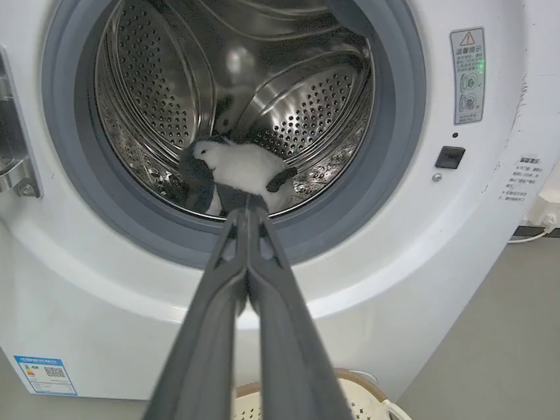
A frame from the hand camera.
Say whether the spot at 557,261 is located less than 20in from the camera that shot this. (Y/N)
N.
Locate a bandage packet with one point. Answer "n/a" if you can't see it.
n/a
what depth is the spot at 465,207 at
Approximately 13.6in.
